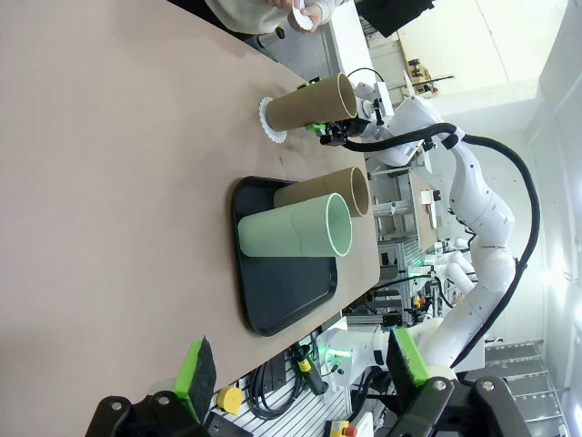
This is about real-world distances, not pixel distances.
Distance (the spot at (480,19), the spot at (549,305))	15 feet
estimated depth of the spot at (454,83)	14 feet
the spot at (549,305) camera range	12 feet
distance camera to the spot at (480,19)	13 feet
